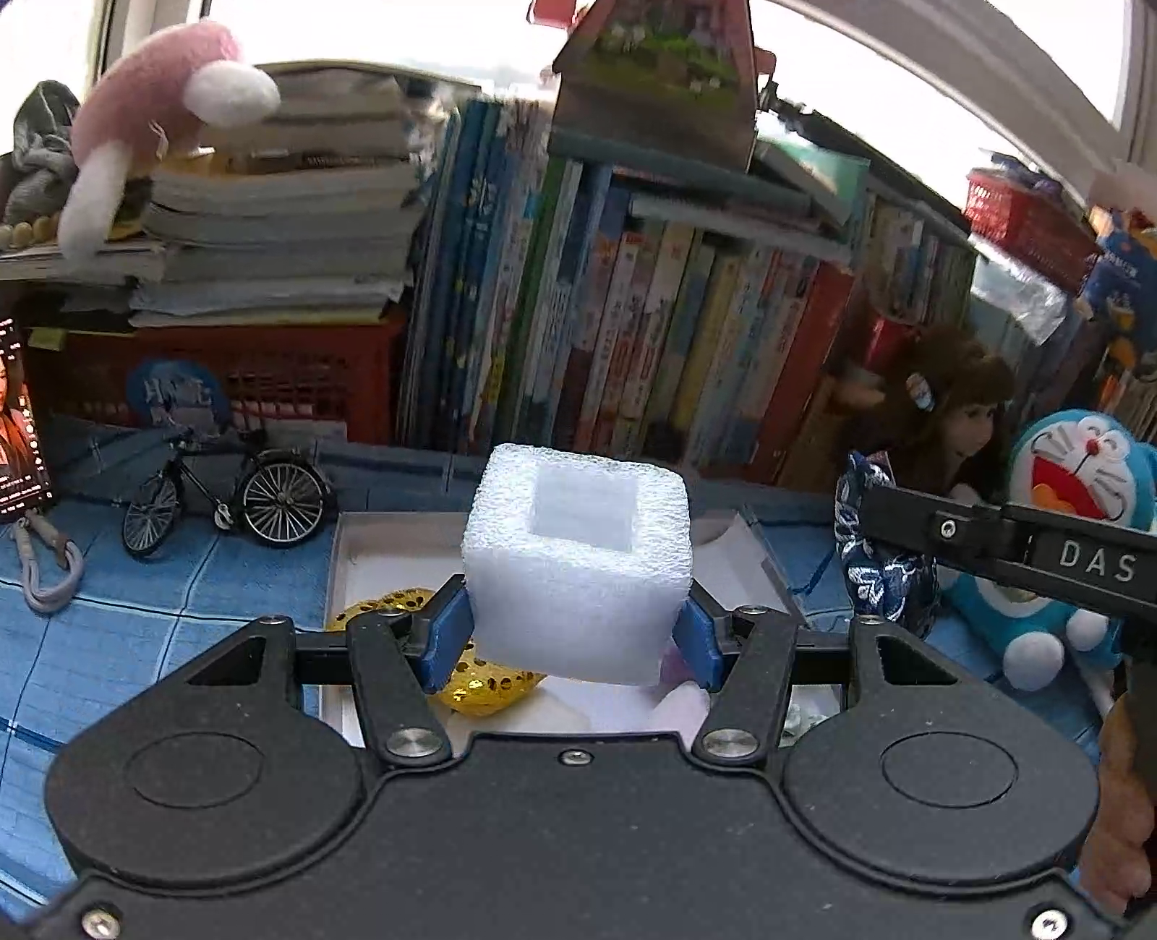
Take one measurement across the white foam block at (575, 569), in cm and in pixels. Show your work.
True size ≈ 6.2 cm
Opposite edges: (558, 676), (594, 455)
Size in the image = √((594 - 558)² + (676 - 455)²) = 224 px
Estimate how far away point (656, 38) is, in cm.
34.3
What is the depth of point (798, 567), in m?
0.425
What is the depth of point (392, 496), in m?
0.392
